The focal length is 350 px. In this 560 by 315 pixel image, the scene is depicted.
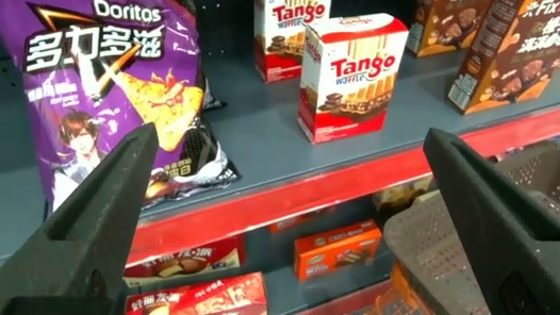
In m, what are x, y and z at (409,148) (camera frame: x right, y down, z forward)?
(0.161, -0.012, 0.440)

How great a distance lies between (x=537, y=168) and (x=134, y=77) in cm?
57.2

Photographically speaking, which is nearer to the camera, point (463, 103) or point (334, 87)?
point (334, 87)

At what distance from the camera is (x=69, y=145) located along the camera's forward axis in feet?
0.98

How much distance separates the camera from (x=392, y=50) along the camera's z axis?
36.9cm

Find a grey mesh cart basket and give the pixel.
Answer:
(559,195)

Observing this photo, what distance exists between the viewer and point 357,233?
733 mm

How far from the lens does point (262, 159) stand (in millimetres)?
418

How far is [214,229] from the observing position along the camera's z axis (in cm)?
37.3

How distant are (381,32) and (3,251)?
0.43 m

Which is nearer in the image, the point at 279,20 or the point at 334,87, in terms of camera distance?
the point at 334,87

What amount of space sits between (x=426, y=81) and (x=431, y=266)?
0.900 feet

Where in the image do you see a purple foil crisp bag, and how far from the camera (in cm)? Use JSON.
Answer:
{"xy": [99, 94], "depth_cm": 30.3}

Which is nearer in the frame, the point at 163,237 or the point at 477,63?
the point at 163,237

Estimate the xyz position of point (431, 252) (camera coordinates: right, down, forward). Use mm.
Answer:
(209, 131, 491)

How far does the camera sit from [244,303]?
0.60 metres

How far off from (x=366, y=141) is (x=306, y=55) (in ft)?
0.44

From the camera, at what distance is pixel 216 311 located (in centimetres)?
58.8

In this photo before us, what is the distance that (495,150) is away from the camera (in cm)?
46.8
